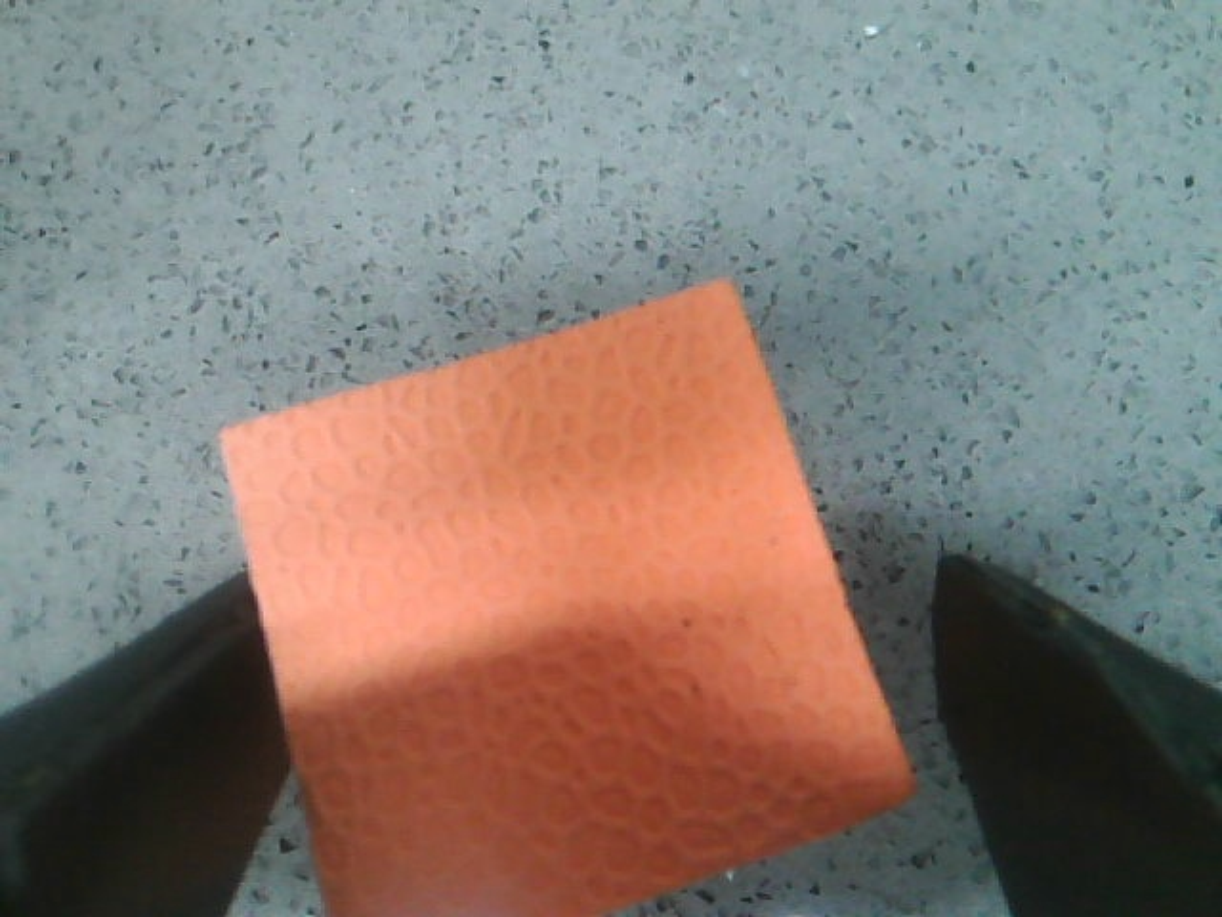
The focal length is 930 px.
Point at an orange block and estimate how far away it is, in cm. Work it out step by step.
Position in the image: (575, 679)
Endpoints: (282, 709), (828, 546)
Span in pixels = √((828 − 282)² + (709 − 546)²) = 570 px
True span ≈ 5.7 cm
Distance from the camera = focal length × true span / span in pixels = 930 × 5.7 / 570 = 9.3 cm
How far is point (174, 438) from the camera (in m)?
0.16
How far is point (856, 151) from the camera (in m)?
0.18
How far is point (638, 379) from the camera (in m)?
0.10
